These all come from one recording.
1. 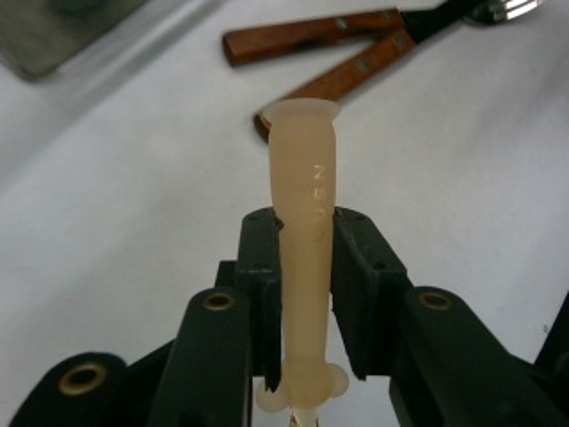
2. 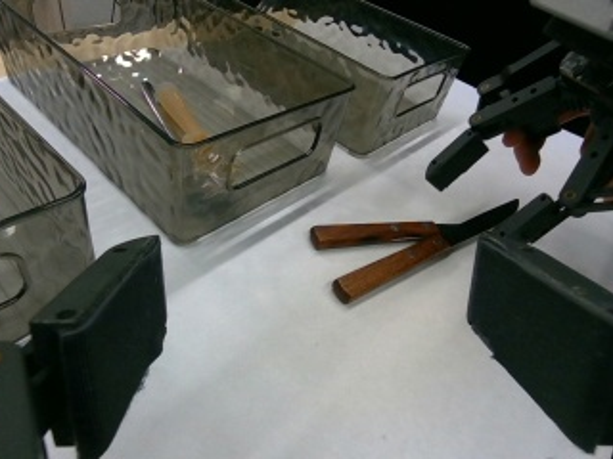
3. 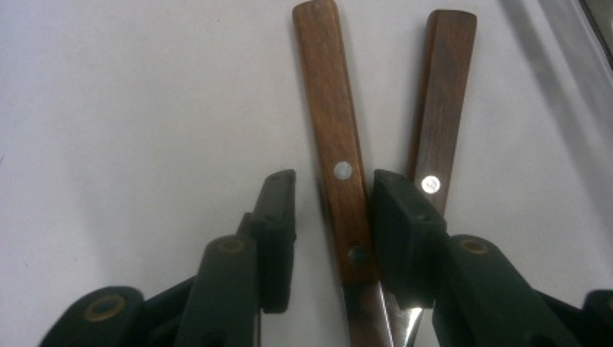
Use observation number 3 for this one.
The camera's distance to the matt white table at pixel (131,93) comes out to 12 cm.
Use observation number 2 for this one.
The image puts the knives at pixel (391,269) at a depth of 27 cm.
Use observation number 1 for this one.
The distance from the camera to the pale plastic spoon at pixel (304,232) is 8 cm.
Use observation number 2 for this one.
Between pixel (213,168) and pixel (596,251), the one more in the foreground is pixel (213,168).
